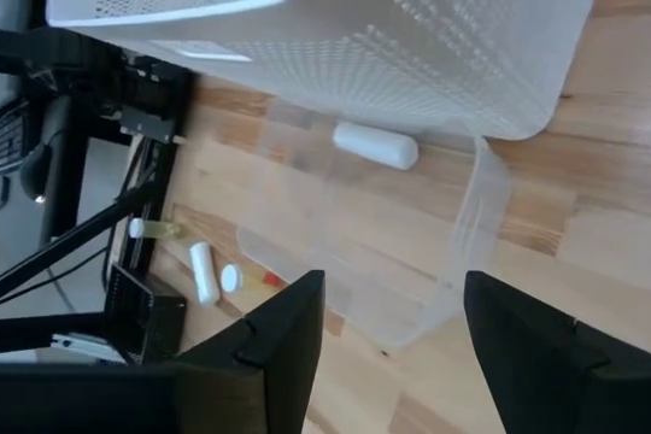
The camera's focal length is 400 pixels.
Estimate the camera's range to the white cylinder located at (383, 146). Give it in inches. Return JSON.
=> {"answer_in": 12.2}
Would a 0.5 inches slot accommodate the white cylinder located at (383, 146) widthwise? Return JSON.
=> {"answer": false}
